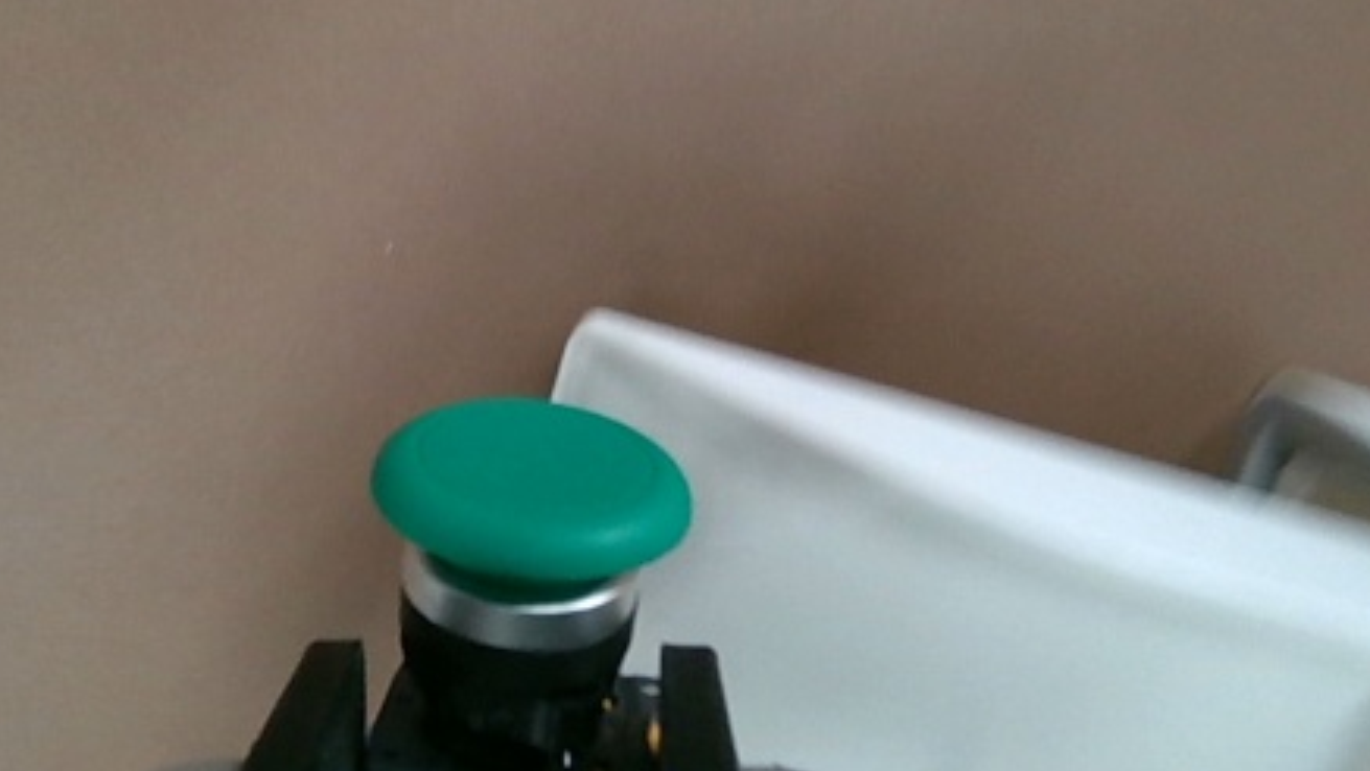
Tell me if the green button at pixel (515, 490) would slide into a 0.06 m opening without touching the sides.
Yep
Camera-to-green button at pixel (515, 490) range? Roughly is fine. Reply in plain English.
The green button at pixel (515, 490) has a depth from the camera of 0.14 m.
